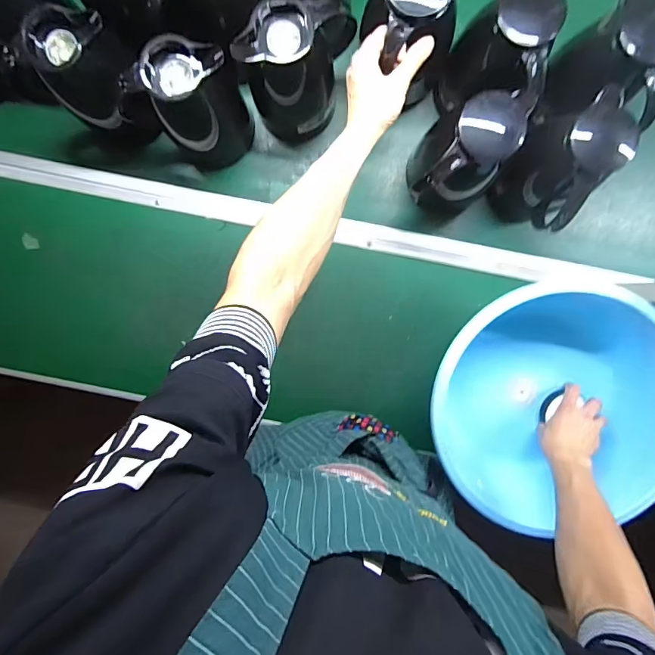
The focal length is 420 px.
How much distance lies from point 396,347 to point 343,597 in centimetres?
52.8

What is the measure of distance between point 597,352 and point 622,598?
40.1 cm

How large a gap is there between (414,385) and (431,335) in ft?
0.296

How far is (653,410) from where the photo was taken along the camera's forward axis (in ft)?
2.101

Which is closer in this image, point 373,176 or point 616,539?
point 616,539

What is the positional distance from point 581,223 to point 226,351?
2.252ft

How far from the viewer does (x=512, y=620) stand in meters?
0.296

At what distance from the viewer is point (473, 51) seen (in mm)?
578

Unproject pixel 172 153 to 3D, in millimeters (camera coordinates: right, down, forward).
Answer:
(-259, -291, 710)

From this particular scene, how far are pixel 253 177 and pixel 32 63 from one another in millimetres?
324

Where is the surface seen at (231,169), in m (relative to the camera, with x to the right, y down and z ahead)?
(-0.164, -0.271, 0.728)

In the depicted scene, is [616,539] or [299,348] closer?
[616,539]

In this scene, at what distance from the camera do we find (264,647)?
18.1 centimetres

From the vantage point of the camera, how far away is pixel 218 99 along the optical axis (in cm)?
59.4

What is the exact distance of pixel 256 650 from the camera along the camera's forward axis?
0.578ft

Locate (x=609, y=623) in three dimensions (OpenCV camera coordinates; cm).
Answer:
(23.0, 24.1, 34.5)

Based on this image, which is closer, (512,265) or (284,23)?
(284,23)

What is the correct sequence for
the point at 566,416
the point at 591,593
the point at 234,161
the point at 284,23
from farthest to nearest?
the point at 234,161 → the point at 566,416 → the point at 284,23 → the point at 591,593

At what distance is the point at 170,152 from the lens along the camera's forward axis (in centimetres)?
70.8

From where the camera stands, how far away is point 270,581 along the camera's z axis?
0.687ft

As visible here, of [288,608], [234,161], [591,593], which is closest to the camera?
[288,608]

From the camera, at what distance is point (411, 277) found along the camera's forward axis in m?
0.705

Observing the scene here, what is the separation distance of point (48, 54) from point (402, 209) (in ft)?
1.784
